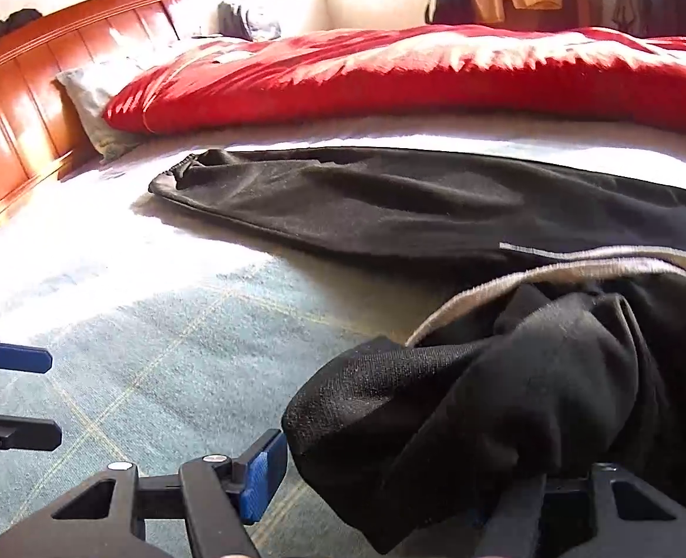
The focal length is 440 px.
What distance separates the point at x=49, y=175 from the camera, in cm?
112.0 cm.
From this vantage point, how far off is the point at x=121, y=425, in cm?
25.3 cm.
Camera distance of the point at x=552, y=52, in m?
0.536 m.
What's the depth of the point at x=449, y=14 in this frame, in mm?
1526 mm.
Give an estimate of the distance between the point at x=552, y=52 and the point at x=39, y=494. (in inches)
30.4 in.
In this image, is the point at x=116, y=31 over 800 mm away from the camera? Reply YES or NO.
YES.
